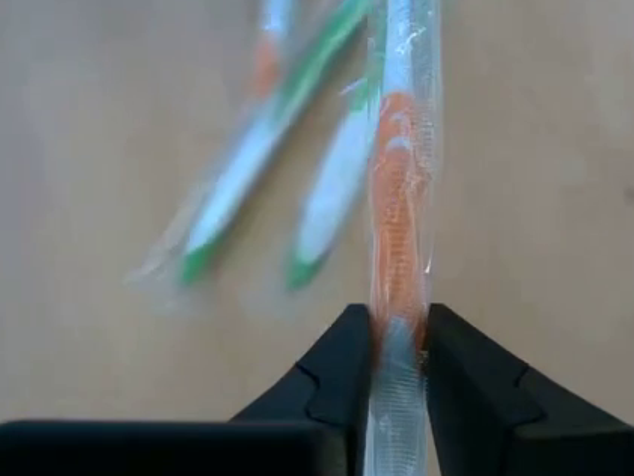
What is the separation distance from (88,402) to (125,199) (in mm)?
75

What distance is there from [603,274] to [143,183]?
16.3 centimetres

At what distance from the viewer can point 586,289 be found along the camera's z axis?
0.148 m

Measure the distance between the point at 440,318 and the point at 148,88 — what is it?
0.495 ft

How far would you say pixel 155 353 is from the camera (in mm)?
176

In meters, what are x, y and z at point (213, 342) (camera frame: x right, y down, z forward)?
(-0.036, 0.036, 0.172)

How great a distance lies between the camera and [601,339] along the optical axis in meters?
0.145

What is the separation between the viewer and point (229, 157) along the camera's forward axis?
7.08 inches

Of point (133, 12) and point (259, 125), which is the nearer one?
point (259, 125)

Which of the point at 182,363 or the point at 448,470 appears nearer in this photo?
the point at 448,470

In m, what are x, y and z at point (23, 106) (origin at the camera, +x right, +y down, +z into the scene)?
(-0.118, -0.053, 0.204)

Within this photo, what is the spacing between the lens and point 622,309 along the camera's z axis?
0.145 metres

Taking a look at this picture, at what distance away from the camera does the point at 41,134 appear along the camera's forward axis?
0.200 metres

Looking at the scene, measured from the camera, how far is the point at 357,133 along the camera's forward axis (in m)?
0.166

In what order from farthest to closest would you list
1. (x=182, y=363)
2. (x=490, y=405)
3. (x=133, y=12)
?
(x=133, y=12) > (x=182, y=363) > (x=490, y=405)

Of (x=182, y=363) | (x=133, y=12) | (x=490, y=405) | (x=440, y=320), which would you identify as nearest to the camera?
(x=490, y=405)

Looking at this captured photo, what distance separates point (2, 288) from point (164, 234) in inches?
2.74

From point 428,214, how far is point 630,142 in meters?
0.069

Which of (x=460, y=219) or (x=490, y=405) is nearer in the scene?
(x=490, y=405)

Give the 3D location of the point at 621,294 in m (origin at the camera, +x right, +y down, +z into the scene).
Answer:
(0.095, 0.018, 0.145)

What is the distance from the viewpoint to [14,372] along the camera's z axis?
0.187m

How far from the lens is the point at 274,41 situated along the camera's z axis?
0.183 m

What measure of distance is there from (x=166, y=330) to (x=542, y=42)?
165mm
